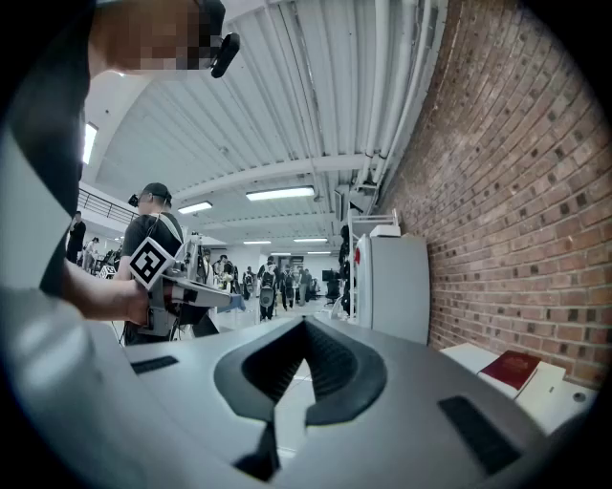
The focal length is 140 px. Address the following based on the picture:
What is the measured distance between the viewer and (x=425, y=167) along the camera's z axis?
1.004 m

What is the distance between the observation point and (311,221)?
3808 millimetres

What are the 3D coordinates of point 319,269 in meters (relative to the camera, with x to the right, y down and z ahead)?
(0.335, 0.672, 4.045)

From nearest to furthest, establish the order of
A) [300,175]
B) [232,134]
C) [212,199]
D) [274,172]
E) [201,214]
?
[232,134] → [274,172] → [300,175] → [212,199] → [201,214]

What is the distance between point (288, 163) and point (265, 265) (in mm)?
2409

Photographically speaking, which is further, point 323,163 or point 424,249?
point 323,163

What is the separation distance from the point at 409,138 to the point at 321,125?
107.0cm

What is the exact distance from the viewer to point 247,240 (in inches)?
161.38

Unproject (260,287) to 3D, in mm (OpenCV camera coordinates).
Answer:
(-1152, 1012, 3316)

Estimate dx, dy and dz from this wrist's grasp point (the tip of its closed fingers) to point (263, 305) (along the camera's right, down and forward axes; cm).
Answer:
(-108.2, 138.6, 317.2)

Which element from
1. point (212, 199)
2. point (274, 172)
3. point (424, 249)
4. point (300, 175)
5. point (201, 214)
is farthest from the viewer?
point (201, 214)

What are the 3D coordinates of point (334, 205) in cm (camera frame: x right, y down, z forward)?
(63.8, -99.3, 340.8)

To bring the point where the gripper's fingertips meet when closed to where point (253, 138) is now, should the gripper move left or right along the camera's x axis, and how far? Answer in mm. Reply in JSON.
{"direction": "left", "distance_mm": 770}

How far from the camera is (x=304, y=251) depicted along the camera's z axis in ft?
13.452

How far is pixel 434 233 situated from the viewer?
0.980 m

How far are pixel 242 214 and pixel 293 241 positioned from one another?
1616 mm

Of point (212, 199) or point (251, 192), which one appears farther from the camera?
point (212, 199)

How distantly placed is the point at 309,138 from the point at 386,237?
64.04 inches

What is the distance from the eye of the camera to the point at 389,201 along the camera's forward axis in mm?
2007

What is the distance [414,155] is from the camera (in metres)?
1.135

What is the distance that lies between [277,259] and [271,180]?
2.296 m

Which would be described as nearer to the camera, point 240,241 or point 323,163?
point 323,163

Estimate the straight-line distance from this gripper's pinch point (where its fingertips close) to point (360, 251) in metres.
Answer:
1.275

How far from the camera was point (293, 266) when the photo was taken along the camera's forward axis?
402.5 cm

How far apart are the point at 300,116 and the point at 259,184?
1.552 m

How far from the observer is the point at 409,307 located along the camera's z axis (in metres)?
0.945

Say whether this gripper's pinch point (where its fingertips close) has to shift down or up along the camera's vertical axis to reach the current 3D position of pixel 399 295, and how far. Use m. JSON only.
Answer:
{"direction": "down", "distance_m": 0.332}
